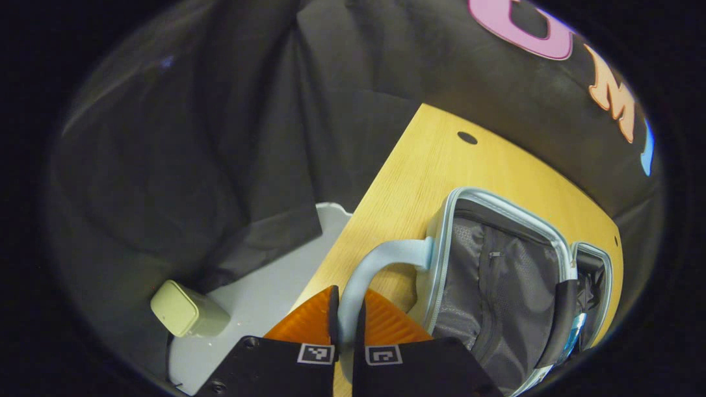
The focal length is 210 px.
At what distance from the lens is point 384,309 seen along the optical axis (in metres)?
0.10

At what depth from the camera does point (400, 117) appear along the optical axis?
572 mm

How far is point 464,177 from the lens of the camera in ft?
1.07

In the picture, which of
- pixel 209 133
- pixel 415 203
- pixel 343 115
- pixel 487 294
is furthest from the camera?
pixel 343 115

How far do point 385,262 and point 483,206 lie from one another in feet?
0.44

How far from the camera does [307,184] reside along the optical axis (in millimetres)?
728

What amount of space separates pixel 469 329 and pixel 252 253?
2.283ft

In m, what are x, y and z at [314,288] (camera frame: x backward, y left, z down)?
(-0.187, 0.039, 0.101)

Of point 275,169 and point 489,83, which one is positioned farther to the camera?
point 275,169

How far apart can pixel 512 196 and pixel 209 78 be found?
641 mm

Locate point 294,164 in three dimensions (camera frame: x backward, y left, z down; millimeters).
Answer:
(-649, 190, -125)

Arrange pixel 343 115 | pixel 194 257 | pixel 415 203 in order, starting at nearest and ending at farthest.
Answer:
pixel 415 203 < pixel 194 257 < pixel 343 115

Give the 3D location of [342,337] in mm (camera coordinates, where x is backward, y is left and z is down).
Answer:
(-88, 5, 84)

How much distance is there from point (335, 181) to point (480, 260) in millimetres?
694

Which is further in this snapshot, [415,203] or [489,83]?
[489,83]

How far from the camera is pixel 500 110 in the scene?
40.5cm

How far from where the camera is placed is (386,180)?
0.986 ft

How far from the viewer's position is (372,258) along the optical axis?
0.461ft

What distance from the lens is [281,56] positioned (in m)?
0.38

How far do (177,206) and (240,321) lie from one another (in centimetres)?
48.4

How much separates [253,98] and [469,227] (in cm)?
51.8

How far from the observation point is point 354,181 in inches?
32.51

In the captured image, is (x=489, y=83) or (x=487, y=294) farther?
(x=489, y=83)
